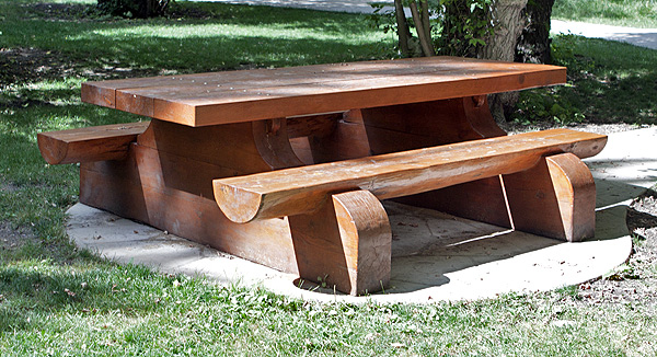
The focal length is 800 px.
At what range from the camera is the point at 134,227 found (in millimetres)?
4750

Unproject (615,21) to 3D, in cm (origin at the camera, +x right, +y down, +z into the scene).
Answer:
(675, -369, 1878)

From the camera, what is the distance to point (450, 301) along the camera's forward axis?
3520 mm

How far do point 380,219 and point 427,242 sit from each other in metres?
1.05

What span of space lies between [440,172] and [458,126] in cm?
126

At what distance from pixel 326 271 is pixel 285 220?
35cm

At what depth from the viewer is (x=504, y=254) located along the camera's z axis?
170 inches

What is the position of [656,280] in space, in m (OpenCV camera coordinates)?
(1.59, 0.50, 3.88)

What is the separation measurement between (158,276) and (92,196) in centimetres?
166

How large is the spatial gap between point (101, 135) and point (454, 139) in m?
2.23

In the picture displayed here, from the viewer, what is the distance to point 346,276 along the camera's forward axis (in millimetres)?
3623

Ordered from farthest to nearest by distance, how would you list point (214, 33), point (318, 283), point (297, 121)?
point (214, 33) > point (297, 121) > point (318, 283)

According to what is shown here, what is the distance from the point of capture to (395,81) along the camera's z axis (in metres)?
4.48

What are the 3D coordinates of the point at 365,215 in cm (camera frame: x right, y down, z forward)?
(16, 16, 356)

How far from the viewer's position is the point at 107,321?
321 cm

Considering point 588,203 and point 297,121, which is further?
point 297,121

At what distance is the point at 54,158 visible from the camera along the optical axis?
15.6 ft

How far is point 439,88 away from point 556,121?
432 cm

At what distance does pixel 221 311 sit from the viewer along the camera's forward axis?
3311 mm

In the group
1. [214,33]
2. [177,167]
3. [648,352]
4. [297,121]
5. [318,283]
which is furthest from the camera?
[214,33]

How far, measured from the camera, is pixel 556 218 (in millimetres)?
4547

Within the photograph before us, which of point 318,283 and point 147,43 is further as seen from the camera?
point 147,43

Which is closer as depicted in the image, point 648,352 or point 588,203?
point 648,352
